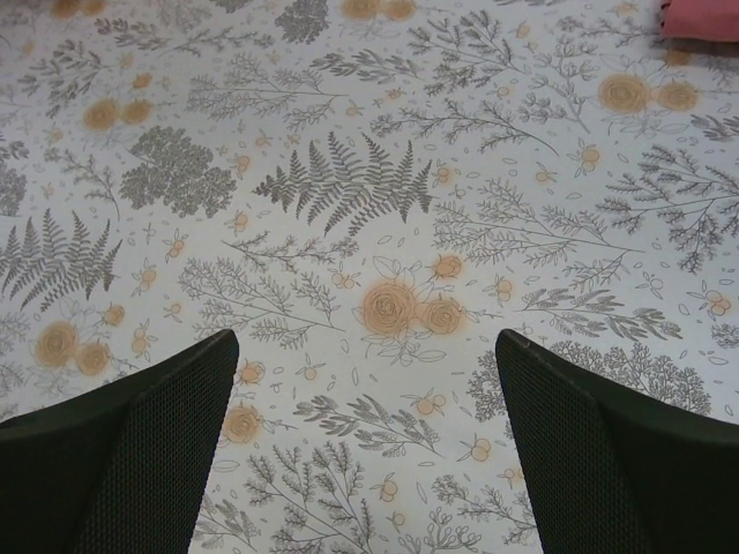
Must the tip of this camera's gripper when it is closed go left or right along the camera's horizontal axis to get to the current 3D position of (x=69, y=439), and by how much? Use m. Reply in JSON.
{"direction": "left", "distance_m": 0.044}

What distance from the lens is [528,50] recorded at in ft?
1.32

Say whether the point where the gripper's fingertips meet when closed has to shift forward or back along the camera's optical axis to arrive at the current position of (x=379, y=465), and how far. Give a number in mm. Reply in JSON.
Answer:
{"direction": "forward", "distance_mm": 167}

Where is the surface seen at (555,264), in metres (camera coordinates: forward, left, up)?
(0.339, -0.139, 0.013)

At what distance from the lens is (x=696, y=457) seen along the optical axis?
58mm

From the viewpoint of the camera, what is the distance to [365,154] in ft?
1.30

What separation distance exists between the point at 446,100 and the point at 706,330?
0.883 feet

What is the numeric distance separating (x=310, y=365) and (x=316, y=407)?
0.03 m

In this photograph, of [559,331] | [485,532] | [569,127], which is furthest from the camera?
[569,127]

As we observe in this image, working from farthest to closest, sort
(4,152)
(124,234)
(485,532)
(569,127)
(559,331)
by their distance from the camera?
(4,152) > (124,234) > (569,127) > (559,331) > (485,532)

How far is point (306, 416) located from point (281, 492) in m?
0.06

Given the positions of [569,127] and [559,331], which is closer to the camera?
[559,331]

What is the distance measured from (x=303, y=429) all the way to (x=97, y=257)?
249 millimetres

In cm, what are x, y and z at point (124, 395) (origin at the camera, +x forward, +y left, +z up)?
(9.1, 4.9, -2.3)

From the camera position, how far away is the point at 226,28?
1.546 ft

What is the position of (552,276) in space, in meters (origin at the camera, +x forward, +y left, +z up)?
(0.336, -0.136, 0.004)

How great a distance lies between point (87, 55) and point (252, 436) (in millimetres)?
455

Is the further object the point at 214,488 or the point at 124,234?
the point at 124,234

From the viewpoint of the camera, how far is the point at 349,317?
353 mm

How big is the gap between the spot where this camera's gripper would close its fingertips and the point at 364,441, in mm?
198

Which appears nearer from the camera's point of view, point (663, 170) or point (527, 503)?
point (527, 503)

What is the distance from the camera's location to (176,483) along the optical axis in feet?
0.34

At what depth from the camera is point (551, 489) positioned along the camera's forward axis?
104mm

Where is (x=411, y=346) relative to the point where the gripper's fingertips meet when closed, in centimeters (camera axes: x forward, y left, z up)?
(18.8, -3.2, -2.9)

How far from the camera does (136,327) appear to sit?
1.248 ft

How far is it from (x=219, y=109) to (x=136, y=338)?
0.23m

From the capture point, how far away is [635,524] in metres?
0.07
